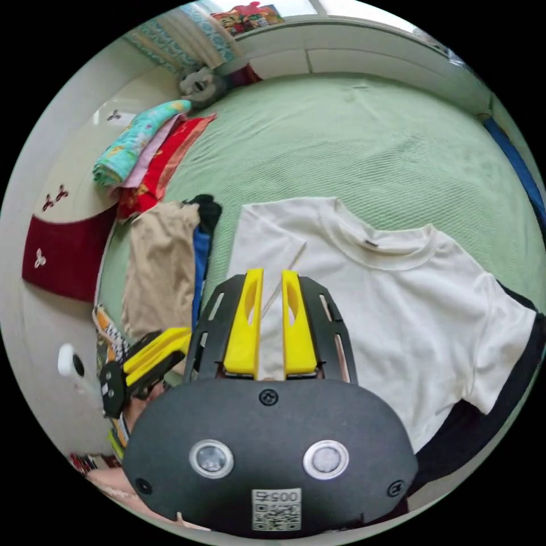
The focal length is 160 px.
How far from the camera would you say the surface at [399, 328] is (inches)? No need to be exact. Around 7 in
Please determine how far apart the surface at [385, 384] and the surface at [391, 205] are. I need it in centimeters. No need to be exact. Around 29 cm
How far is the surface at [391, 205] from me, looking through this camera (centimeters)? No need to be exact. Around 21 cm
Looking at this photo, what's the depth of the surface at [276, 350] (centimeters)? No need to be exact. Around 24 cm
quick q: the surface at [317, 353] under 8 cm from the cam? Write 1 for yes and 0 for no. 1
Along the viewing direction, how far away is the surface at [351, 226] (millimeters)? Around 235 mm
